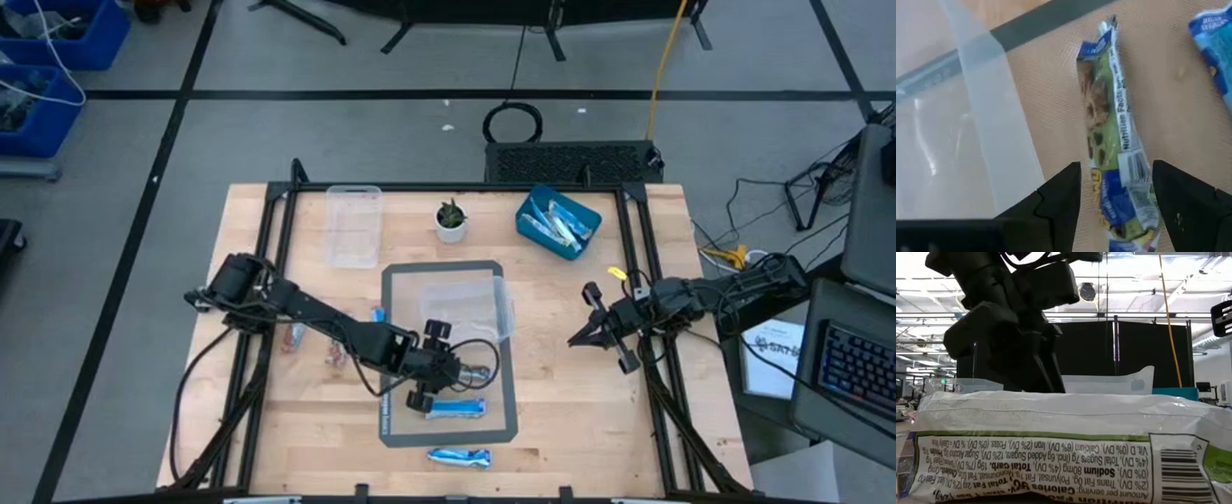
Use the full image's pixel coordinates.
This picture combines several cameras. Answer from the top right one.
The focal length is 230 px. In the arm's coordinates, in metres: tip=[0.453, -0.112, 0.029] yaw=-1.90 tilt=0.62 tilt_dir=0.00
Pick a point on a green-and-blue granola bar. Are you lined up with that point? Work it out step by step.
Green-and-blue granola bar: at (1113, 133)
Going straight down, the gripper lands at: (1117, 168)
Offset right in the image ≈ -0.002 m
Offset up in the image ≈ 0.017 m
Image right, in the arm's axes = (cos(yaw), sin(yaw)) = (cos(-1.90), sin(-1.90)) = (-0.323, -0.946)
Image up, in the arm's axes = (-sin(yaw), cos(yaw)) = (0.946, -0.323)
Move = offset right × image right + offset up × image up = -0.002 × (-0.323, -0.946) + 0.017 × (0.946, -0.323) = (0.017, -0.004) m
Goal = tip + move = (0.453, -0.112) + (0.017, -0.004) = (0.470, -0.116) m
Distance to move = √(0.017² + (-0.004)²) = 0.017 m
Lined up (within 0.02 m)? 0.017 < 0.02, so yes
